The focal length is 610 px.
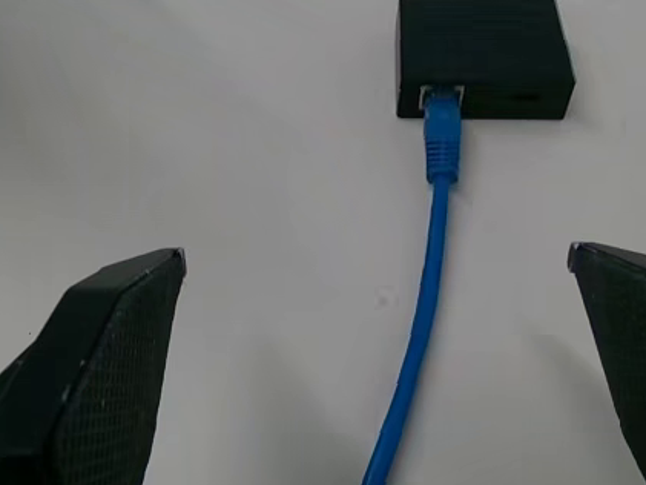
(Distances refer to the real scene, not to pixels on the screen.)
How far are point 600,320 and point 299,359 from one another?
85 millimetres

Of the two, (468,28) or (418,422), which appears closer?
(418,422)

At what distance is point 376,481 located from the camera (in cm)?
13.9

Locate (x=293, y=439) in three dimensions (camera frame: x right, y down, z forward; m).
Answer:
(-0.007, 0.047, 0.149)

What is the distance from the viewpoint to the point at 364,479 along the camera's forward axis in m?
0.141

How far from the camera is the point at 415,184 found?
193 millimetres

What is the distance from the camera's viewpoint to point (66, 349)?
0.066 meters

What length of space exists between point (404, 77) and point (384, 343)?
0.084 m

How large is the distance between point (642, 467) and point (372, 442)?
3.02 inches

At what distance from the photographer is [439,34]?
0.200 metres

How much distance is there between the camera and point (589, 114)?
0.208 m

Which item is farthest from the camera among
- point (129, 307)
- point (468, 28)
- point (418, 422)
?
point (468, 28)

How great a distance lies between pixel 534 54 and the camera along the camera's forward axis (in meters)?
0.195

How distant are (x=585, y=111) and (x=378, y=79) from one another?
0.073 m

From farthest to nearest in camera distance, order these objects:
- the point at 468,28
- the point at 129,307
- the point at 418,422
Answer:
the point at 468,28, the point at 418,422, the point at 129,307

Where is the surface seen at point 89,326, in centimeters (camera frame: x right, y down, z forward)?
(-2.7, 1.0, 7.0)

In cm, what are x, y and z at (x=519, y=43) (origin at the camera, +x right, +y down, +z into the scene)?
(6.5, -6.6, 19.8)

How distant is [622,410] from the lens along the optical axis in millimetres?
87

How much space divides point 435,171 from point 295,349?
2.62 inches

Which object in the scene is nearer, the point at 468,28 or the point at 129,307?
the point at 129,307

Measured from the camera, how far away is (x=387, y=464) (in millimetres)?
141
